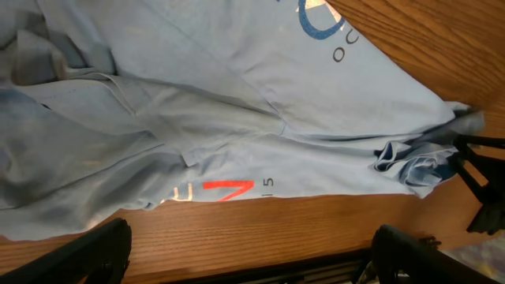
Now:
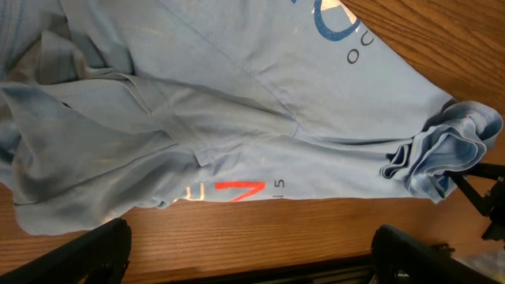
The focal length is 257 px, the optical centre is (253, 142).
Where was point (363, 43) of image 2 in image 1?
[348, 42]
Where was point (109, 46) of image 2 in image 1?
[90, 46]
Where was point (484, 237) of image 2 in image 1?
[468, 229]
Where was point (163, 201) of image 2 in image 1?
[150, 202]
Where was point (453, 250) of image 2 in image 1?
[439, 243]
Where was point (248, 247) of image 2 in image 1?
[238, 246]
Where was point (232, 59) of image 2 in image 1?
[217, 58]
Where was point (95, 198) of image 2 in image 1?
[80, 201]
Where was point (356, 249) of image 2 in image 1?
[346, 245]
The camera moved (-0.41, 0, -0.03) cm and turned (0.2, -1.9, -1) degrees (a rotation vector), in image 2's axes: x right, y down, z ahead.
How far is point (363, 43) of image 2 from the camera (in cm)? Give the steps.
Same point in image 1: (348, 42)
Lens distortion: small
Without the rotation = (348, 42) rotated by (-0.2, 1.9, 1) degrees = (359, 43)
Parallax in x = 359 - 363 = -4 px, too small to triangulate
Estimated depth: about 24.6 cm
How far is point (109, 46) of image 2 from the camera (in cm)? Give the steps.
Same point in image 1: (90, 46)
Lens distortion: small
Without the rotation = (90, 46) rotated by (-0.2, 1.9, 1) degrees = (104, 46)
Parallax in x = 104 - 109 = -5 px, too small to triangulate
Estimated depth: about 17.7 cm
